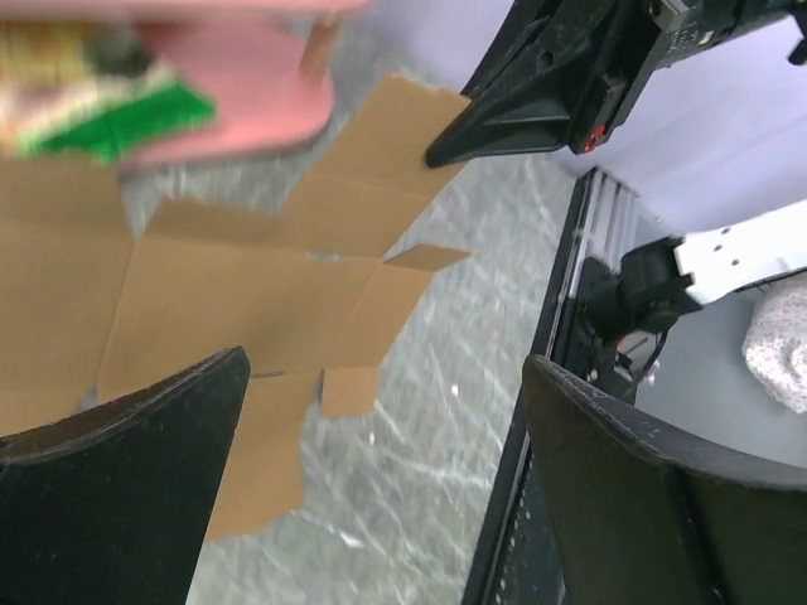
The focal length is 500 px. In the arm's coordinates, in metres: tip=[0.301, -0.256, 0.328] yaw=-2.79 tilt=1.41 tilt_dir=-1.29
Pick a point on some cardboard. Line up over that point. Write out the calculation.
Cardboard: pixel (110, 311)
Spot straight below the gripper: (254, 497)
Error right in the image ≈ -0.104 m
Error up in the image ≈ 0.060 m
Image right, in the arm's axes = (cos(yaw), sin(yaw)) = (cos(-2.79), sin(-2.79)) = (-0.939, -0.344)
Image up, in the arm's axes = (-sin(yaw), cos(yaw)) = (0.344, -0.939)
Move = error right × image right + error up × image up = -0.104 × (-0.939, -0.344) + 0.060 × (0.344, -0.939) = (0.118, -0.021) m
Target = tip + move = (0.301, -0.256) + (0.118, -0.021) = (0.419, -0.277) m
Length of the move = √(0.118² + (-0.021)²) = 0.120 m
Lined up to begin with (within 0.02 m)? 0.120 ≥ 0.02, so no
